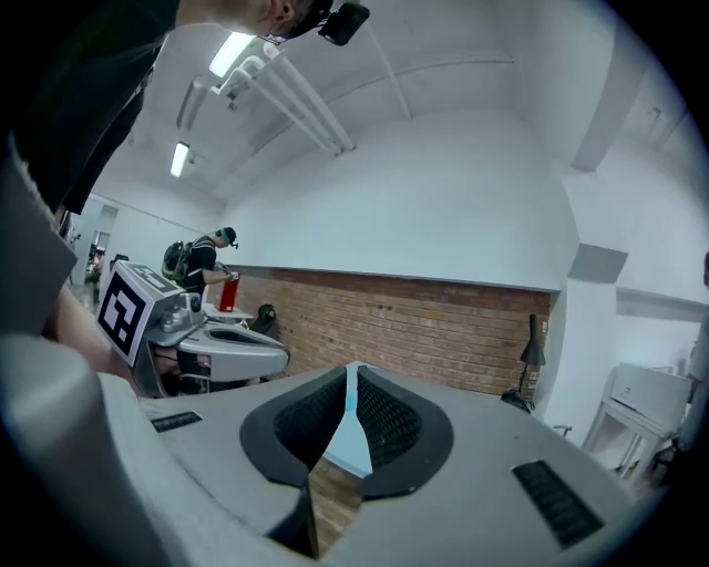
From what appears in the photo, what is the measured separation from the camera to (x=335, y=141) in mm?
1489

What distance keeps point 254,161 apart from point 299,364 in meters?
3.114

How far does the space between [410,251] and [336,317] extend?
795 mm

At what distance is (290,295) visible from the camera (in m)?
1.737

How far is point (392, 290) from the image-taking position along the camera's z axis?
3.950ft

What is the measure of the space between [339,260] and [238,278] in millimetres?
1570

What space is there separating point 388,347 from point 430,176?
1296mm

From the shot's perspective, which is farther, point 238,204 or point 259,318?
point 238,204

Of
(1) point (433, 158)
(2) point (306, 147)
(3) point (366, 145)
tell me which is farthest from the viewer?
(2) point (306, 147)

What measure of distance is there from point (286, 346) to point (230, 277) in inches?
45.95

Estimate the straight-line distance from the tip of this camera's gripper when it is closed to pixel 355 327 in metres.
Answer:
1.227

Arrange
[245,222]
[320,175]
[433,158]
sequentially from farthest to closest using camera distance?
[245,222] > [320,175] > [433,158]

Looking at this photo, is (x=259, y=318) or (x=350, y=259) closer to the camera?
(x=350, y=259)

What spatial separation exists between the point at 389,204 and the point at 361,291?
0.714 m

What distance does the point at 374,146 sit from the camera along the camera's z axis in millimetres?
1391

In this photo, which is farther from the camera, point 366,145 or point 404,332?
point 366,145

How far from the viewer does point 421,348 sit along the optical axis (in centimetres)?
102.8

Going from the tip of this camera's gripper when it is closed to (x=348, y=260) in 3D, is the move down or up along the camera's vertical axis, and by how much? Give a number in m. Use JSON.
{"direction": "up", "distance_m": 0.230}

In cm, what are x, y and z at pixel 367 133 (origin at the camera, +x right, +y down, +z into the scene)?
(16.1, -166.4, 148.9)

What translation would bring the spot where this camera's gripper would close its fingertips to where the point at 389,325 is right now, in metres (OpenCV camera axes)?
(0.269, 0.243, 1.063)

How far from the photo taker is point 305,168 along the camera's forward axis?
1895mm

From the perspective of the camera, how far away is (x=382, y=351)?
3.781ft

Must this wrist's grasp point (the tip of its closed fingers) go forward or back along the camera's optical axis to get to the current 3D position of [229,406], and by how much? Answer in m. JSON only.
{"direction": "back", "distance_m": 0.056}

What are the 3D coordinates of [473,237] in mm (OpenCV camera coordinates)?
(725, -278, 863)

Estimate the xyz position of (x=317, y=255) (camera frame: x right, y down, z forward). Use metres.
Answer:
(-0.312, -0.252, 1.453)

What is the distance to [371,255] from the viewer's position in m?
1.188

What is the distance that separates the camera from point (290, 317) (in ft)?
5.510
